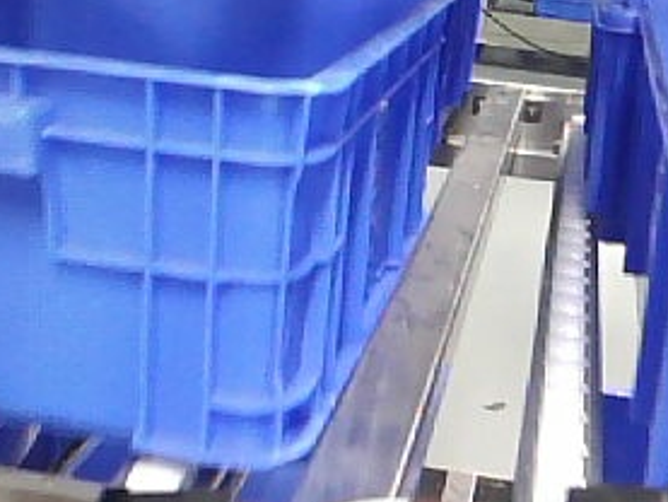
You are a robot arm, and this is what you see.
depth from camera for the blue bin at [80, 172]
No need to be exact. I'd say 0.45 m.
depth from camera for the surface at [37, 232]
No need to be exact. I'd say 0.46 m.
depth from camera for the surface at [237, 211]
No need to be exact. I'd say 0.45 m.
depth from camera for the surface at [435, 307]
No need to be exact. I'd say 0.63 m.
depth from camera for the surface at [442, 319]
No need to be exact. I'd say 0.62 m.
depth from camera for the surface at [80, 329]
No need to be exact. I'd say 0.48 m.
